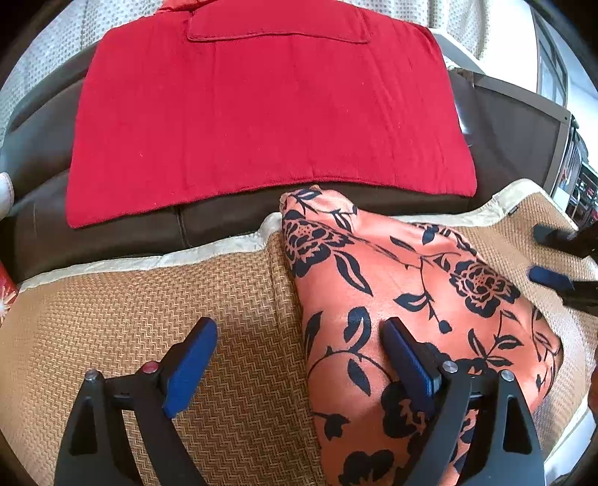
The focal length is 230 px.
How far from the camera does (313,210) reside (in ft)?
0.728

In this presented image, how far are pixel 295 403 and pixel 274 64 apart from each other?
0.471 metres

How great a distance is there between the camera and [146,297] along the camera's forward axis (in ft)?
0.757

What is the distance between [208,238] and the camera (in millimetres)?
355

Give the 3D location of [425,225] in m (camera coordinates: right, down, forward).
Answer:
(0.144, -0.036, 0.229)

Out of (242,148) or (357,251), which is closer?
(357,251)

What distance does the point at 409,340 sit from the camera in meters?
0.090

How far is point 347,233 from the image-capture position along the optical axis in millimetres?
201

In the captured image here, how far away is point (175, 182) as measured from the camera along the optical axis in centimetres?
30.5

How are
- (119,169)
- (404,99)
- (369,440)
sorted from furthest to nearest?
(404,99) → (119,169) → (369,440)

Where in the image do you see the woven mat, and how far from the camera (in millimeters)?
(112, 329), 189 millimeters

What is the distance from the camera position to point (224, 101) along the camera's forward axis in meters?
0.293

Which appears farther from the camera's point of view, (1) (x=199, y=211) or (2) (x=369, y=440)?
(1) (x=199, y=211)

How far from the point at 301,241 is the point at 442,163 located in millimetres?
415

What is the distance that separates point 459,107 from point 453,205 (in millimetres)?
358

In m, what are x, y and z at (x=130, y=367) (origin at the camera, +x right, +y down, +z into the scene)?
(-0.164, 0.109, 0.163)

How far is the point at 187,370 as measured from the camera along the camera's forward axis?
0.245 feet

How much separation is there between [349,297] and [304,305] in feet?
0.100
